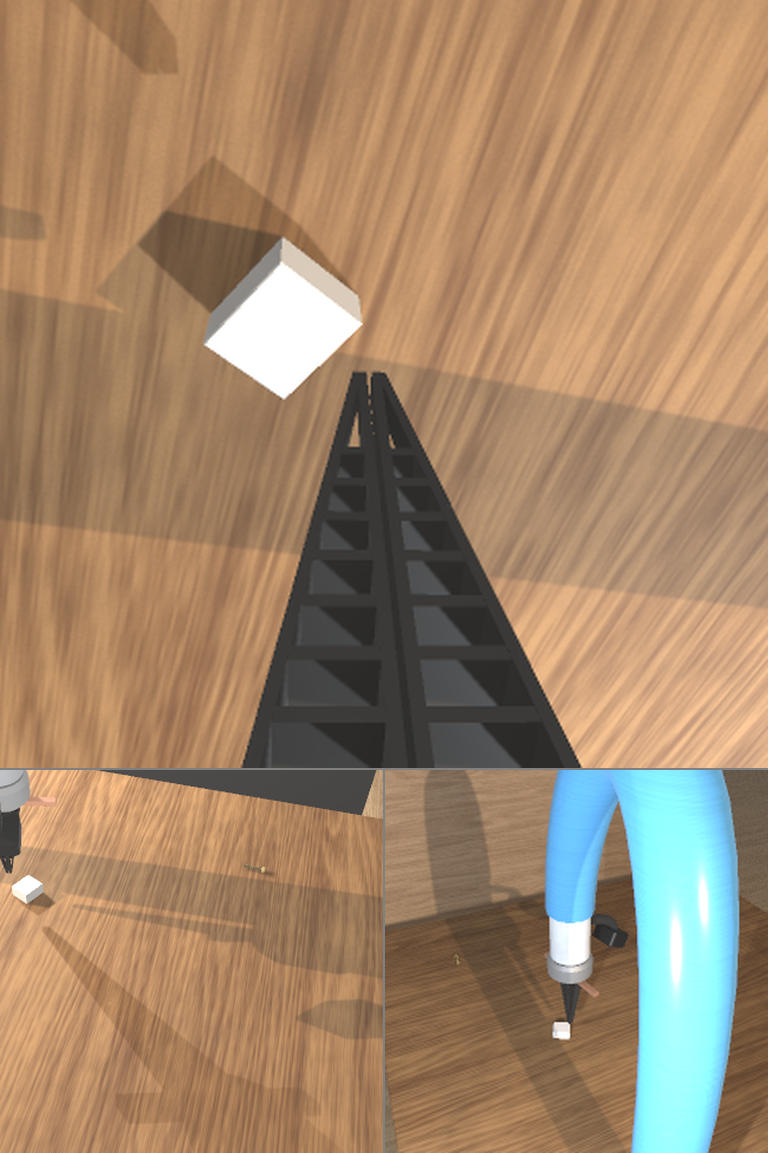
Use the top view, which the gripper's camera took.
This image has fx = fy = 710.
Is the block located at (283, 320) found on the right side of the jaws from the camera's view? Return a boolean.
false
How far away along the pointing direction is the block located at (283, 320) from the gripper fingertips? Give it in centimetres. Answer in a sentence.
The approach-axis offset between the TCP and the block located at (283, 320) is 2.3 cm.
